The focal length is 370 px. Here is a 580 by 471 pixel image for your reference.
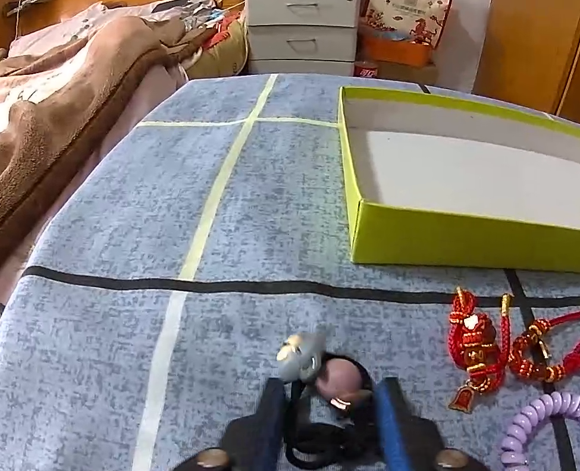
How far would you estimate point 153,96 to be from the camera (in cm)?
62.6

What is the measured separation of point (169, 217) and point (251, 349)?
0.093m

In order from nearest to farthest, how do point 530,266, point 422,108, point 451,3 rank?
point 530,266
point 422,108
point 451,3

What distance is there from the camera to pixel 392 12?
1288 millimetres

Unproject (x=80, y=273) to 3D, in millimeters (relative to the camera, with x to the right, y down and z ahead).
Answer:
(-104, 15, 160)

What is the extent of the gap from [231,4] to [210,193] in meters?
1.520

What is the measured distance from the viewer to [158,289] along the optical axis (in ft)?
0.500

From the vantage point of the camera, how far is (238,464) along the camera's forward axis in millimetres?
71

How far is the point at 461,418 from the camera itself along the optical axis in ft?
0.348

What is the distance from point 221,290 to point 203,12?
1460 millimetres

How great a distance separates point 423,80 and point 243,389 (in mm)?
1606

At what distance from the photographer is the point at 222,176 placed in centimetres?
21.6

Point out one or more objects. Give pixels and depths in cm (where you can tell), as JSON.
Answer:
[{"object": "pink charm", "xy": [339, 382], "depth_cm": 11.0}, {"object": "empty green box", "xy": [514, 236], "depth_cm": 14.1}, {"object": "grey charm", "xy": [300, 352], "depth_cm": 11.7}, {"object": "red bracelet", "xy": [556, 352]}]

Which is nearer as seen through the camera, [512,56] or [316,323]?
[316,323]

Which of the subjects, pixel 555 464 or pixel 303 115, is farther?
pixel 303 115

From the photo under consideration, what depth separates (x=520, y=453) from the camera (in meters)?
0.088

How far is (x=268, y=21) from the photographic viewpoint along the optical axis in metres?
1.118

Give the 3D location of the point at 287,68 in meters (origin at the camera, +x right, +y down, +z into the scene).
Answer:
(-0.022, -0.613, 1.244)
